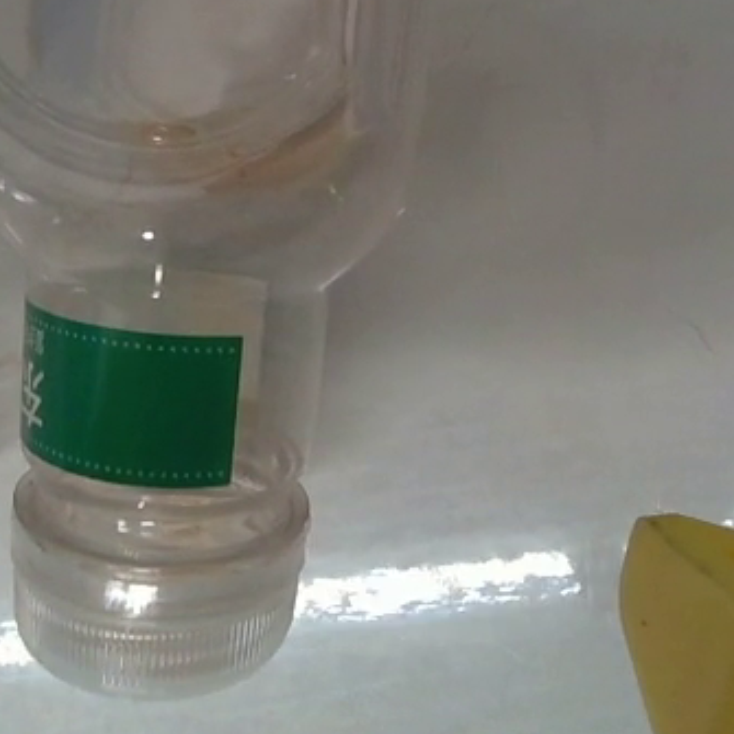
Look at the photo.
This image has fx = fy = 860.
Relative to where the gripper currently aims, the green-white label lies 20 millimetres to the left and 11 millimetres up.
Looking down the gripper's axis, the fingertips are behind the green-white label by 11 millimetres.
